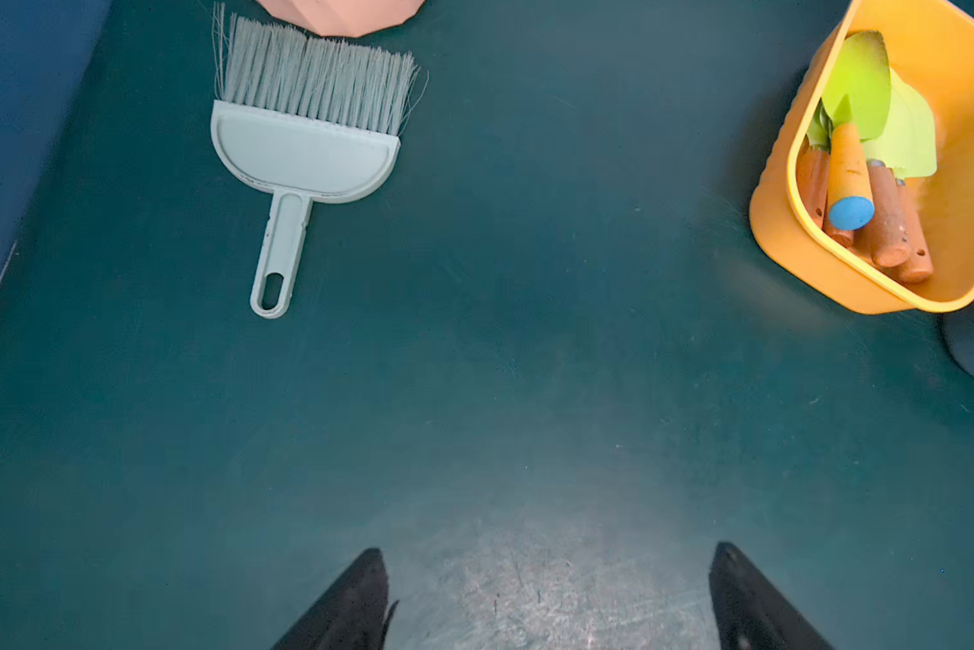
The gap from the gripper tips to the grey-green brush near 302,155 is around 0.290 m.
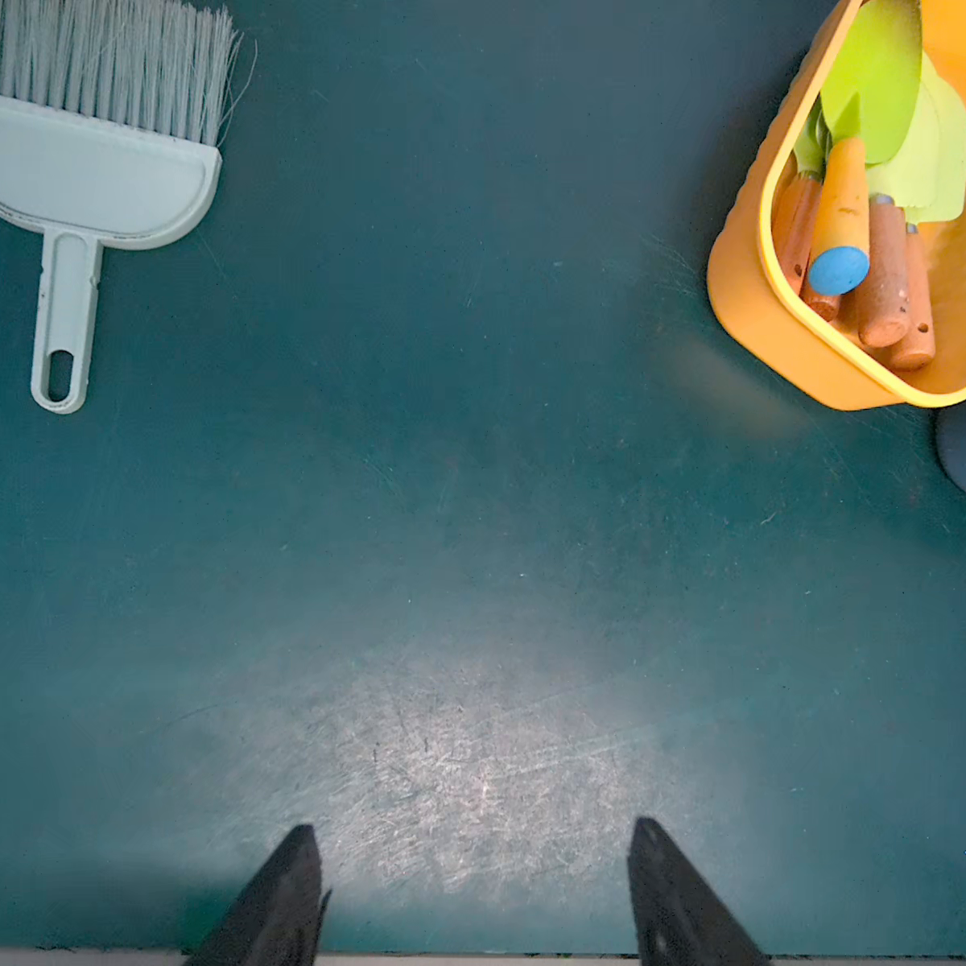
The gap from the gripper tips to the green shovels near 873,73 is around 0.428 m.
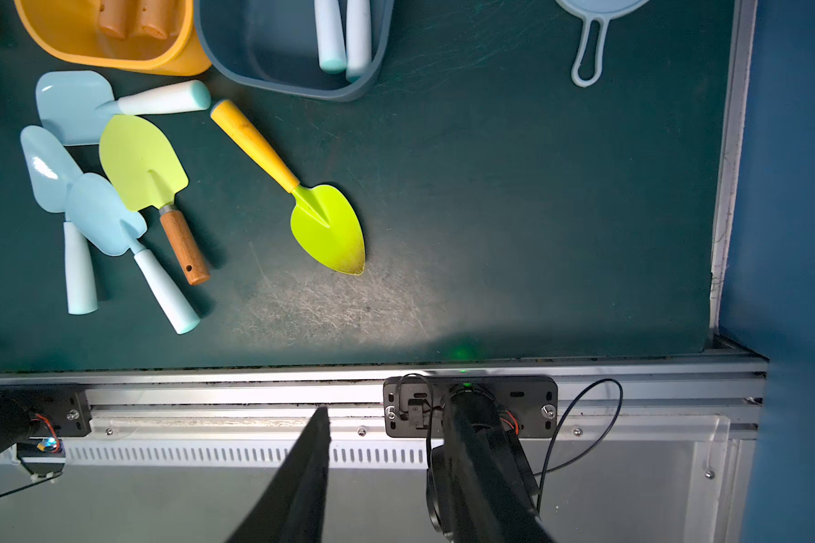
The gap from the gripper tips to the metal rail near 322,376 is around 0.309 m.
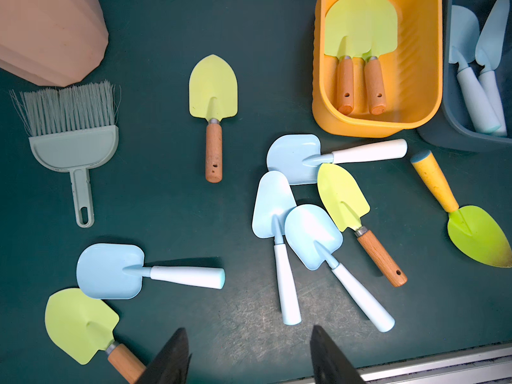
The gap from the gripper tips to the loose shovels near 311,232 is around 0.235 m.
